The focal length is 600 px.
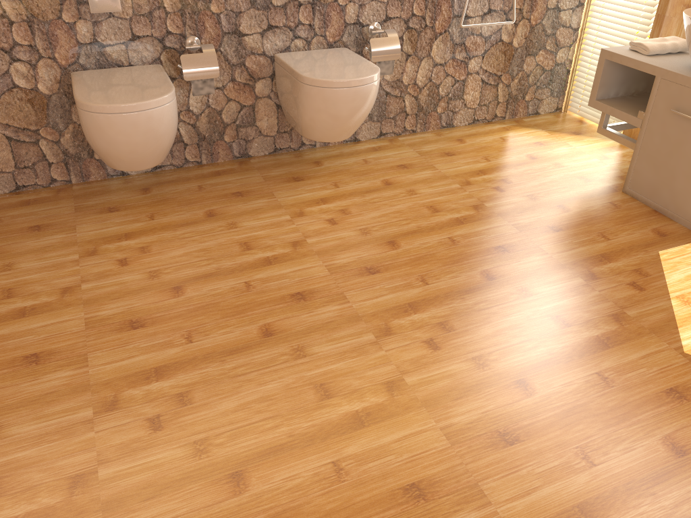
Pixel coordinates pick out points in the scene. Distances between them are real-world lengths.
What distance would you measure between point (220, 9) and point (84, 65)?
0.62 metres

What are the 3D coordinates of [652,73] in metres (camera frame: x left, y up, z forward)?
(-1.28, 0.77, 2.49)

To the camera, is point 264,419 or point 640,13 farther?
point 640,13

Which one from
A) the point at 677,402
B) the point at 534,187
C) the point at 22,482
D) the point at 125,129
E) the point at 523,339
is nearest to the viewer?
the point at 22,482

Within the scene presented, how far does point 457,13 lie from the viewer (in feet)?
10.0

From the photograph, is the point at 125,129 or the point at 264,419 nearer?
the point at 264,419

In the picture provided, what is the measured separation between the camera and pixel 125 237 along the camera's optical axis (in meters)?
2.36

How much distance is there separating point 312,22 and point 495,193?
1162 millimetres

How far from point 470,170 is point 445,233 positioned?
0.65 meters

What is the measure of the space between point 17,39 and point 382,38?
5.11ft

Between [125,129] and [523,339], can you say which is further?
[125,129]

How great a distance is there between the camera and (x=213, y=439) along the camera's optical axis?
1.53m

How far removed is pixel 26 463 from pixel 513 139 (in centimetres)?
276

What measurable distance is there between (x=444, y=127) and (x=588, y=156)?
2.57 ft

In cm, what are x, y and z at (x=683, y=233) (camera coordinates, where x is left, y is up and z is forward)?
(-139, 11, 245)

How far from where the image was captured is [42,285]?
82.1 inches

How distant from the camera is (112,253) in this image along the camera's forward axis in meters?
2.26

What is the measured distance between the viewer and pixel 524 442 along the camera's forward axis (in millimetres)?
1539

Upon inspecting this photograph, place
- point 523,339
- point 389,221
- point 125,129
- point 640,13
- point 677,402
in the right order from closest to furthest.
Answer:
1. point 677,402
2. point 523,339
3. point 125,129
4. point 389,221
5. point 640,13

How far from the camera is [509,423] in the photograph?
1.59m

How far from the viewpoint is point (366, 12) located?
113 inches

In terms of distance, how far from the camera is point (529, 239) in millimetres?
2398

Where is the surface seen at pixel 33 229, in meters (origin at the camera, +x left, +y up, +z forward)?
(1.26, 0.12, 2.41)
